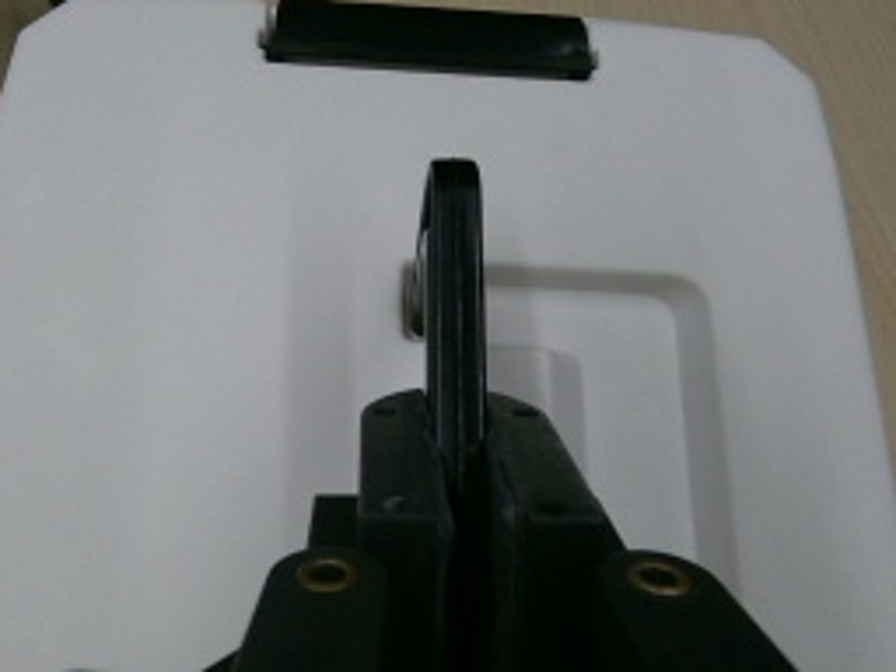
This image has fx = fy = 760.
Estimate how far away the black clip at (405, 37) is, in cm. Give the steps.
Physical size ~ 6.8 cm
Endpoints: (268, 29), (593, 50)
Size in the image = sqrt((593 - 268)**2 + (50 - 29)**2) = 326 px
Depth = focal length * physical size / size in the image = 760 * 6.8 / 326 = 15.9 cm
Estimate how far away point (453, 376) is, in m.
0.096
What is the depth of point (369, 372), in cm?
13.0
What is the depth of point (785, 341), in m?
0.138
